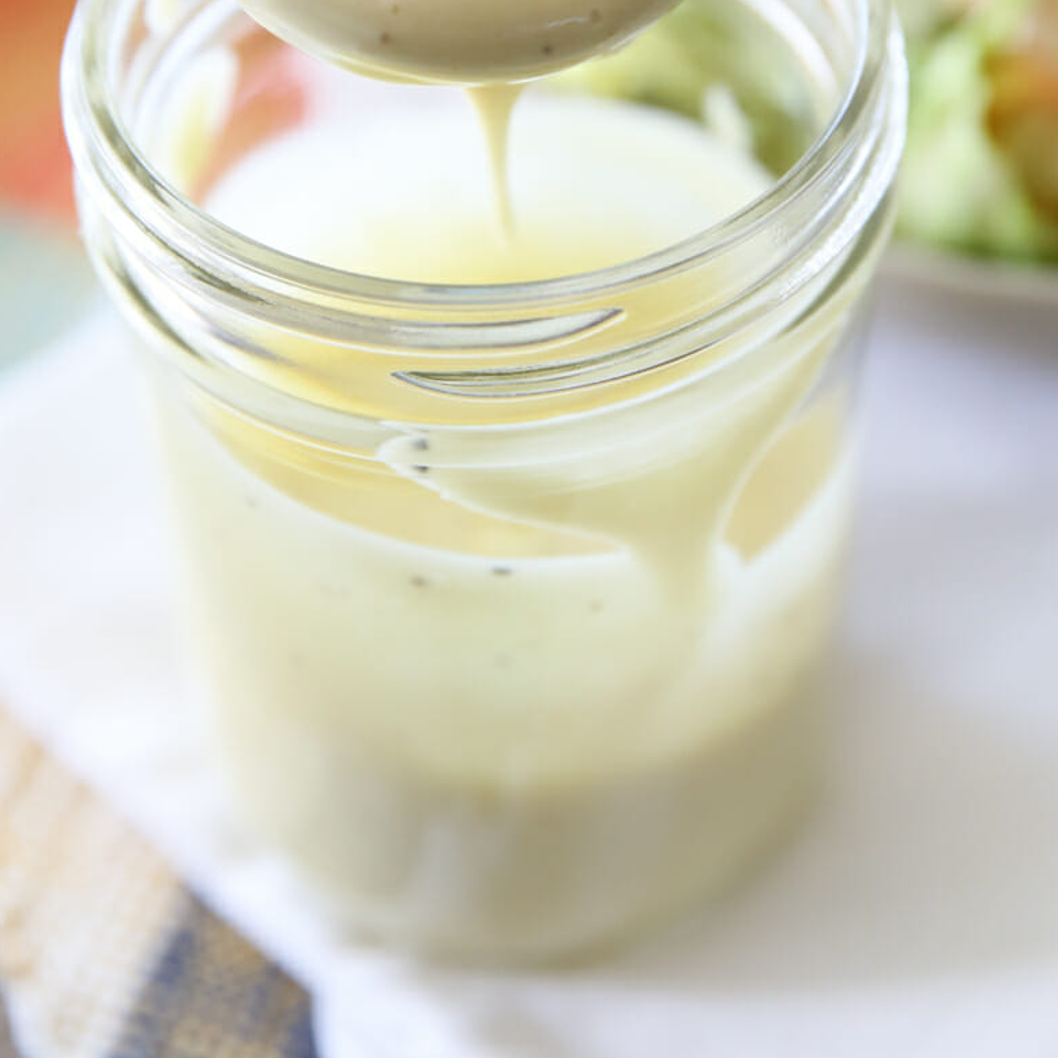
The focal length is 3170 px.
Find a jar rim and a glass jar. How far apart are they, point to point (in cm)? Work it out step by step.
Jar rim: pixel (558, 298), depth ≈ 27.8 cm
Glass jar: pixel (505, 455), depth ≈ 29.3 cm
Gap in the image plane ≈ 1.6 cm
Depth gap = 29.3 - 27.8 = 1.5 cm
Straight-line distance = √(gap in the image plane² + depth gap²) = √(1.6² + 1.5²) = 2.2 cm
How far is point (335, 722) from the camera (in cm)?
32.3
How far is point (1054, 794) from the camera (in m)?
0.34
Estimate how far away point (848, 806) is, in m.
0.35
